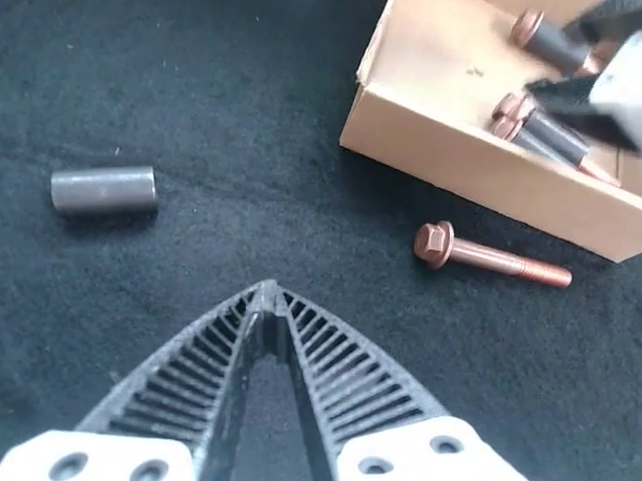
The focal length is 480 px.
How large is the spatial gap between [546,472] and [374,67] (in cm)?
19.4

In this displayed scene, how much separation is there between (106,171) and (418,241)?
128mm

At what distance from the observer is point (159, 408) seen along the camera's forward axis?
0.282 ft

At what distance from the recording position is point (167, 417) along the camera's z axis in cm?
8.3

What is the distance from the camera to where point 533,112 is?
231 millimetres

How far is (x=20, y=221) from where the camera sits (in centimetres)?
16.9

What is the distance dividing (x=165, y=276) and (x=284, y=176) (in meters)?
0.066

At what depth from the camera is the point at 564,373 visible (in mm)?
202

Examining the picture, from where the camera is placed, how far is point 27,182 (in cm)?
17.6

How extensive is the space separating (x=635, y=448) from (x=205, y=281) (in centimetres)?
18.4

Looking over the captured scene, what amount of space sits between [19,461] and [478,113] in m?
0.243

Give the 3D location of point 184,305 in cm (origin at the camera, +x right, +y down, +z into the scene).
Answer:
(-4.9, 2.3, 17.1)

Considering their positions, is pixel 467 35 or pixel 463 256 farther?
pixel 467 35

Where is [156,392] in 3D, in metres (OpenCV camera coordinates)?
(-0.030, 0.028, 0.089)

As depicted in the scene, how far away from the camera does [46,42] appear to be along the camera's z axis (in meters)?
0.203

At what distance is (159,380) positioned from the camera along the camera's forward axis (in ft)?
0.295

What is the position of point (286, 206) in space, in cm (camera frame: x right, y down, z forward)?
(-1.5, -1.4, 20.0)

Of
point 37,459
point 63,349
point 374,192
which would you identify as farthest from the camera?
point 374,192

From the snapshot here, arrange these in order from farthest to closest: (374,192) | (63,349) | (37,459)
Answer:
(374,192)
(63,349)
(37,459)

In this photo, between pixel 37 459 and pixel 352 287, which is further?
pixel 352 287

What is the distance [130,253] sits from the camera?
0.174 meters

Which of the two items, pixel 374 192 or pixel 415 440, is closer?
pixel 415 440

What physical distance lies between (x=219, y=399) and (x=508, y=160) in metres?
0.160
